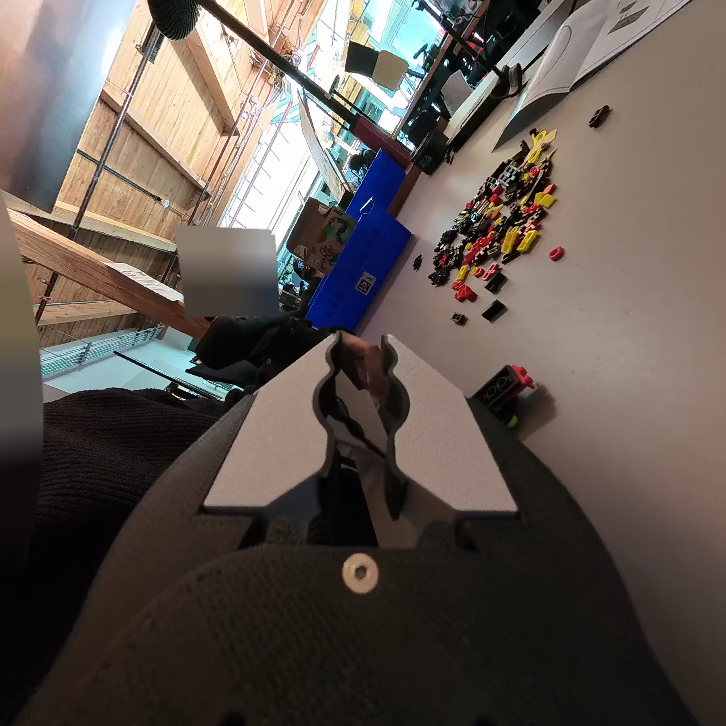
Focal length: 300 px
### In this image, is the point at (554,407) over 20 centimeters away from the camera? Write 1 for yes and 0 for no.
0

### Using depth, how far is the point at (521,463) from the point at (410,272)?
Best guess: 45.7 centimeters.

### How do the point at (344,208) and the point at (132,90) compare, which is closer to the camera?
The point at (344,208) is nearer.

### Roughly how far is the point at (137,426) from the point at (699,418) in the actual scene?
About 40.5 centimeters apart.

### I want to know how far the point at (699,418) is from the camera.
Roughly 10.3 centimeters from the viewpoint.

